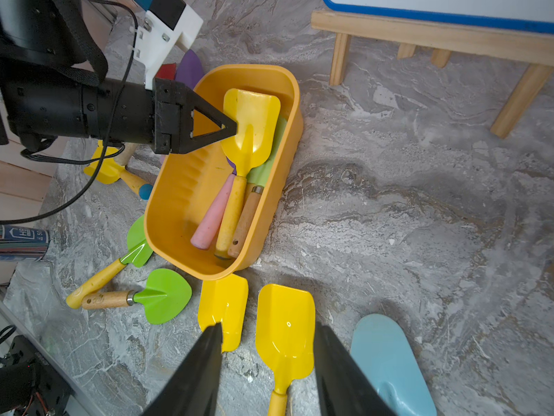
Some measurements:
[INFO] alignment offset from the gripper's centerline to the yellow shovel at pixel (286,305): right: 0.017 meters, down: 0.123 meters
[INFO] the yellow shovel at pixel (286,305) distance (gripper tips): 0.176 meters
